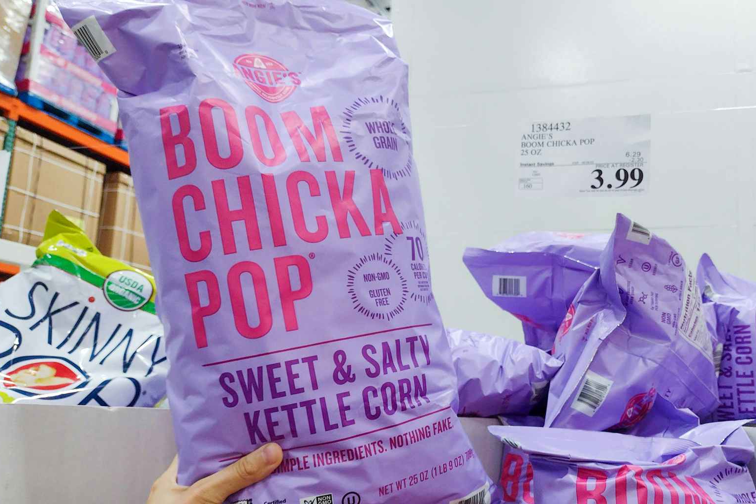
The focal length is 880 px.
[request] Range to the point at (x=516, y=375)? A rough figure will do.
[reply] 5 feet
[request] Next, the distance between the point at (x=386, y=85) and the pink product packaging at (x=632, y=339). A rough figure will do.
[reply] 2 feet
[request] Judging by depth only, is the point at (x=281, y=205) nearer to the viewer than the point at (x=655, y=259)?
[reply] yes
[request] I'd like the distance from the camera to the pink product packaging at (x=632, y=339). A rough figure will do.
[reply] 5 feet
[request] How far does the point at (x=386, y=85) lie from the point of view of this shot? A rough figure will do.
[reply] 4 feet
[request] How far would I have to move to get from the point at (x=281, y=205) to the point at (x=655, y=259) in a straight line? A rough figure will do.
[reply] 2 feet
